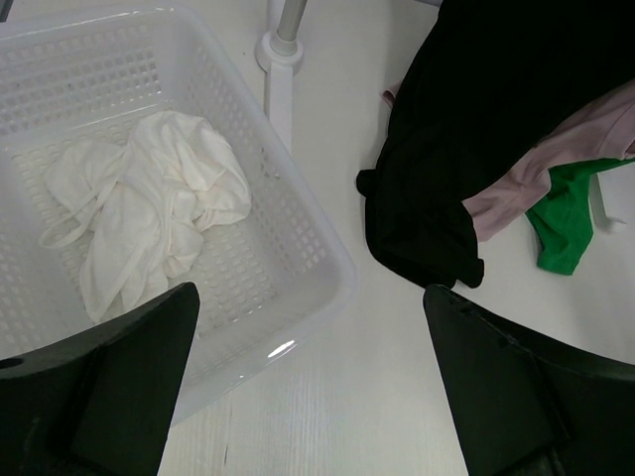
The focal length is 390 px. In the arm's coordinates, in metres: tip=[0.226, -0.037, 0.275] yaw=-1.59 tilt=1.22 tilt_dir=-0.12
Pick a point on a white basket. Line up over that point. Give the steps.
White basket: pixel (84, 73)
Going straight down, the gripper lands at: (255, 337)
Gap right in the picture ≈ -0.181 m
Gap up in the picture ≈ 0.247 m
Picture right, in the arm's axes = (cos(yaw), sin(yaw)) = (cos(-1.59), sin(-1.59)) = (-0.019, -1.000)
Picture up, in the arm's axes = (-sin(yaw), cos(yaw)) = (1.000, -0.019)
Move = gap right · picture right + gap up · picture up = -0.181 · (-0.019, -1.000) + 0.247 · (1.000, -0.019) = (0.250, 0.176) m
Goal = tip + move = (0.226, -0.037) + (0.250, 0.176) = (0.476, 0.139) m
Length of the move = √(0.250² + 0.176²) = 0.306 m
Lined up to begin with (within 0.02 m)? 0.306 ≥ 0.02, so no
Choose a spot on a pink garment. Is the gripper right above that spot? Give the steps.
Pink garment: pixel (600, 131)
Going straight down, the gripper lands at: (255, 337)
Gap right in the picture ≈ 0.345 m
Gap up in the picture ≈ 0.221 m
Picture right, in the arm's axes = (cos(yaw), sin(yaw)) = (cos(-1.59), sin(-1.59)) = (-0.019, -1.000)
Picture up, in the arm's axes = (-sin(yaw), cos(yaw)) = (1.000, -0.019)
Move = gap right · picture right + gap up · picture up = 0.345 · (-0.019, -1.000) + 0.221 · (1.000, -0.019) = (0.214, -0.349) m
Goal = tip + move = (0.226, -0.037) + (0.214, -0.349) = (0.440, -0.386) m
Length of the move = √(0.214² + (-0.349)²) = 0.409 m
Lined up (within 0.02 m)? 0.409 ≥ 0.02, so no
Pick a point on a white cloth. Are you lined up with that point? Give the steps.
White cloth: pixel (149, 193)
Going straight down, the gripper lands at: (255, 337)
Gap right in the picture ≈ -0.106 m
Gap up in the picture ≈ 0.131 m
Picture right, in the arm's axes = (cos(yaw), sin(yaw)) = (cos(-1.59), sin(-1.59)) = (-0.019, -1.000)
Picture up, in the arm's axes = (-sin(yaw), cos(yaw)) = (1.000, -0.019)
Move = gap right · picture right + gap up · picture up = -0.106 · (-0.019, -1.000) + 0.131 · (1.000, -0.019) = (0.133, 0.104) m
Goal = tip + move = (0.226, -0.037) + (0.133, 0.104) = (0.359, 0.067) m
Length of the move = √(0.133² + 0.104²) = 0.169 m
Lined up (within 0.02 m)? 0.169 ≥ 0.02, so no
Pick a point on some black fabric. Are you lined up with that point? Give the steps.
Black fabric: pixel (501, 69)
Going straight down, the gripper lands at: (255, 337)
Gap right in the picture ≈ 0.254 m
Gap up in the picture ≈ 0.304 m
Picture right, in the arm's axes = (cos(yaw), sin(yaw)) = (cos(-1.59), sin(-1.59)) = (-0.019, -1.000)
Picture up, in the arm's axes = (-sin(yaw), cos(yaw)) = (1.000, -0.019)
Move = gap right · picture right + gap up · picture up = 0.254 · (-0.019, -1.000) + 0.304 · (1.000, -0.019) = (0.299, -0.260) m
Goal = tip + move = (0.226, -0.037) + (0.299, -0.260) = (0.525, -0.297) m
Length of the move = √(0.299² + (-0.260)²) = 0.396 m
Lined up (within 0.02 m)? 0.396 ≥ 0.02, so no
